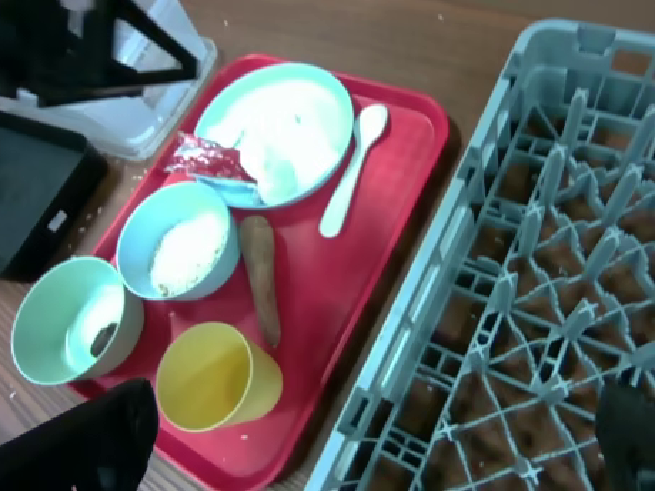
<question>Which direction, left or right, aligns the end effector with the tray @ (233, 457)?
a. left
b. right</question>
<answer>a. left</answer>
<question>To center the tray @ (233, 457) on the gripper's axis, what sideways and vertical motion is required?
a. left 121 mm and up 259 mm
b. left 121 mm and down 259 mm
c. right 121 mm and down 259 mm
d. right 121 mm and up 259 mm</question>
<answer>b. left 121 mm and down 259 mm</answer>
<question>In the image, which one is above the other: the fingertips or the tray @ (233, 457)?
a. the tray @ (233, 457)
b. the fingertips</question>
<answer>b. the fingertips</answer>
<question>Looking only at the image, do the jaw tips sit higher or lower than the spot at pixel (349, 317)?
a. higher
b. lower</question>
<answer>b. lower</answer>
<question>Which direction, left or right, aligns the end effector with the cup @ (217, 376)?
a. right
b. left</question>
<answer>b. left</answer>
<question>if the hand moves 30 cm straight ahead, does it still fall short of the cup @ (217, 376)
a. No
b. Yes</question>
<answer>a. No</answer>
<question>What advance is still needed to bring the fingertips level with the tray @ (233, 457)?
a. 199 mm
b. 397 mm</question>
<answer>a. 199 mm</answer>
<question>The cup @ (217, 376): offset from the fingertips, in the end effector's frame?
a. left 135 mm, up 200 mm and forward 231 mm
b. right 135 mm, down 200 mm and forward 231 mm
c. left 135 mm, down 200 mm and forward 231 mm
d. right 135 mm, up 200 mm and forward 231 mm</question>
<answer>c. left 135 mm, down 200 mm and forward 231 mm</answer>
